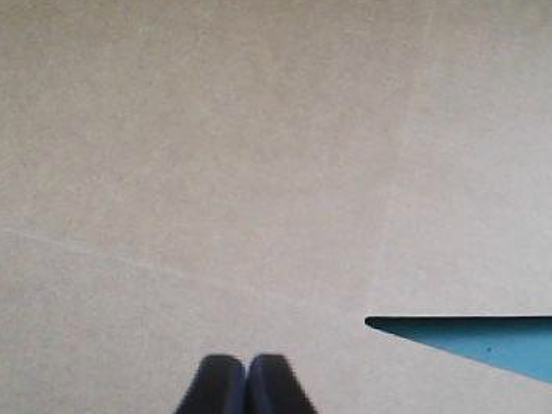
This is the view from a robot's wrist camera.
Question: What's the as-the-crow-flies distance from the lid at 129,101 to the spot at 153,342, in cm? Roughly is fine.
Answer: My estimate is 9 cm.

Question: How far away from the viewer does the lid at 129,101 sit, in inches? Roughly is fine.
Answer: 11 in, roughly.

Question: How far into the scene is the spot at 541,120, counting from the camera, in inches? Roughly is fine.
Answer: Around 11 in.

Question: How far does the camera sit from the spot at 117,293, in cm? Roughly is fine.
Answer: 25 cm.

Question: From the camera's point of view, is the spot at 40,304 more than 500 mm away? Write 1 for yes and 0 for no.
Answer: 0

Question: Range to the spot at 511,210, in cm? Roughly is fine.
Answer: Close to 26 cm.

